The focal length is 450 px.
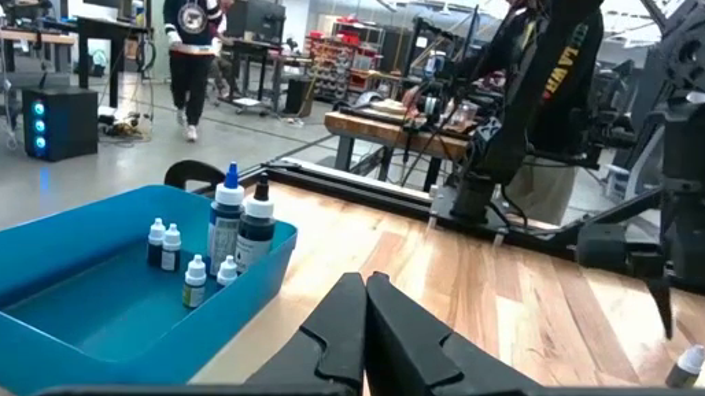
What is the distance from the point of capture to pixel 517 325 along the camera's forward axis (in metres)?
0.489

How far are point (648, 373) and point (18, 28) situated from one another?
3.831 meters

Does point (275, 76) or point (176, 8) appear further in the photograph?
point (275, 76)

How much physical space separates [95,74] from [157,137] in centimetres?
83.0

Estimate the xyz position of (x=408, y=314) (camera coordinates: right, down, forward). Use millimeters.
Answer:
(10, 21, 79)

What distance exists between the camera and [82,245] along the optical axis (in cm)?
41.1

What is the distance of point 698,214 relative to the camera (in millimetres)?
370

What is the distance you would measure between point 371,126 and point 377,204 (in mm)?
721

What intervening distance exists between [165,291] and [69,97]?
3176 mm

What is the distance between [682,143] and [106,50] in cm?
445.9

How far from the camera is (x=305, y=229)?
634mm

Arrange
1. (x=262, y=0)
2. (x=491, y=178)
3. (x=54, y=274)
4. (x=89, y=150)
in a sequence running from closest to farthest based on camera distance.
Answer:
(x=54, y=274) → (x=491, y=178) → (x=89, y=150) → (x=262, y=0)

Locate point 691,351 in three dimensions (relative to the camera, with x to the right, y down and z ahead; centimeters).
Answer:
(31.5, 14.3, 41.9)

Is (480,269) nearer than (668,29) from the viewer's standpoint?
No

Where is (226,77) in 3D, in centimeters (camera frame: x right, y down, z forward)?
(-138.7, -132.4, 488.3)

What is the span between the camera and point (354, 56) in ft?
15.740

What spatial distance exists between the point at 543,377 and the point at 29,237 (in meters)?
0.468

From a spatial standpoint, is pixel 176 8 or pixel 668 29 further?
pixel 176 8

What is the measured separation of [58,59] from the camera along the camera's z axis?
145.99 inches

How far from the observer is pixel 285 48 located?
4957mm

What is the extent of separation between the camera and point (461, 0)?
15.565 feet

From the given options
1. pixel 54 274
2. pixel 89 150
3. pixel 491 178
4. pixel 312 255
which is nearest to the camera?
pixel 54 274

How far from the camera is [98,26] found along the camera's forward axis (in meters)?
3.499
